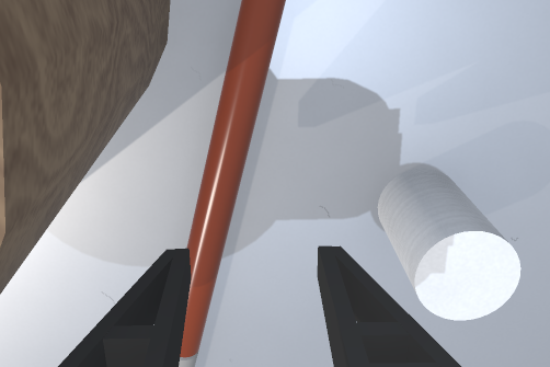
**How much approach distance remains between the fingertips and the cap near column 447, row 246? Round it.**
Around 1 centimeter

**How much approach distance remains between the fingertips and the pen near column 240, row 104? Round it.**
Around 3 centimeters

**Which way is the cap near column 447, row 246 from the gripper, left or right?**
Right

